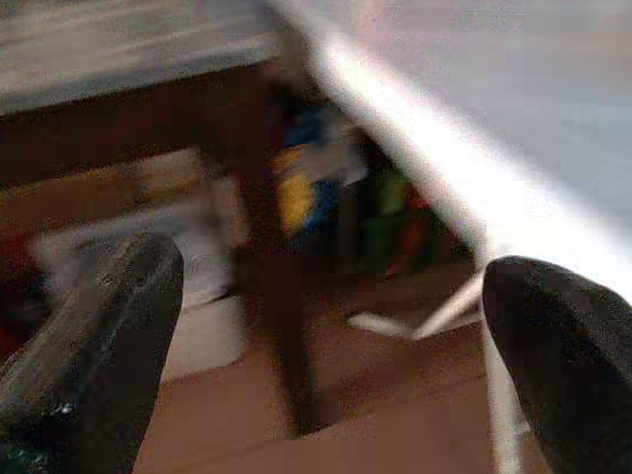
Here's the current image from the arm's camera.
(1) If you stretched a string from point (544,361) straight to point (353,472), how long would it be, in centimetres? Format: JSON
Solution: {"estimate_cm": 81.4}
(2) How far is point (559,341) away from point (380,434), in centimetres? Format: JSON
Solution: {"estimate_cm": 83.4}
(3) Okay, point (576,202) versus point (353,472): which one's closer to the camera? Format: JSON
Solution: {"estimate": "point (576,202)"}
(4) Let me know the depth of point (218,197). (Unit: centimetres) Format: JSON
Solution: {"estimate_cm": 94.3}
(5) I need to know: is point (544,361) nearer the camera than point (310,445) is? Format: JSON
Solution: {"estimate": true}
